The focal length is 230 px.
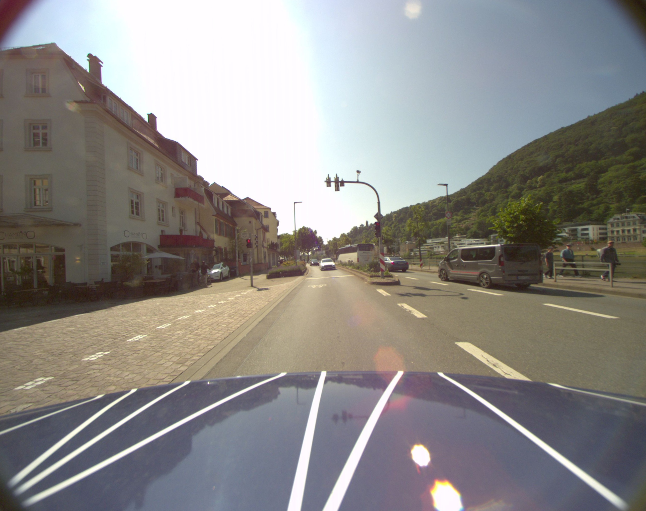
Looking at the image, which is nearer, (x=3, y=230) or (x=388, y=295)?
(x=388, y=295)

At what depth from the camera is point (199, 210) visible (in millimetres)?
24685

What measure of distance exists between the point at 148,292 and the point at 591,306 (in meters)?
19.4

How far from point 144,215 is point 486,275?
21766 millimetres

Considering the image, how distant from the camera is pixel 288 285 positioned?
14.3m

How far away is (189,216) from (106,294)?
13916 mm

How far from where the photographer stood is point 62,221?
12.8 metres

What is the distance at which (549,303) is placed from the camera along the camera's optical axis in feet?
24.3

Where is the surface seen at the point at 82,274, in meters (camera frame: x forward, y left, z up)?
(12.89, 13.75, -0.92)

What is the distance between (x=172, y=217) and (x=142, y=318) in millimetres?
16439

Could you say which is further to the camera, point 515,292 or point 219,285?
point 219,285

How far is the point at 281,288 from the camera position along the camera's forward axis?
13000 mm

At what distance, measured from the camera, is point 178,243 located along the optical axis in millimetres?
18260

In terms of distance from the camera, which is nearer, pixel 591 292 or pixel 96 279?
pixel 591 292

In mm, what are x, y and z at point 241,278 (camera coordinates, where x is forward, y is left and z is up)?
(21975, 8051, -2013)

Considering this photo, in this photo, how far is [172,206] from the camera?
65.5 feet

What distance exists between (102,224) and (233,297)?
9934 mm

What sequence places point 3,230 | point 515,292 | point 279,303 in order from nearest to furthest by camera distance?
point 279,303 < point 515,292 < point 3,230

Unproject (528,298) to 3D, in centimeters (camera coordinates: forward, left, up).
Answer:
(827, -744, -146)

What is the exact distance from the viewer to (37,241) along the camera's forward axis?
1279 cm

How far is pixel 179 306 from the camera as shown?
876cm

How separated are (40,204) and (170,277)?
321 inches

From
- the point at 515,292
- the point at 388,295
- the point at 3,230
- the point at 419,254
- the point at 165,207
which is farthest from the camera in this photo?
the point at 419,254
